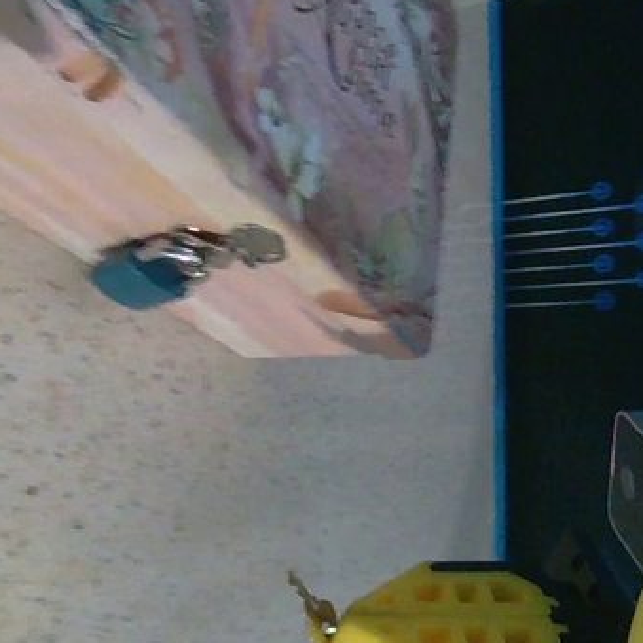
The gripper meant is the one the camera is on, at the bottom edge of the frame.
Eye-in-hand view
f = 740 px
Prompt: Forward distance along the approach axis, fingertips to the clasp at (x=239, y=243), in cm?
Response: I'd say 13.1 centimetres.

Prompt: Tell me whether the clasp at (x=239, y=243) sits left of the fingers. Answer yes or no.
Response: yes

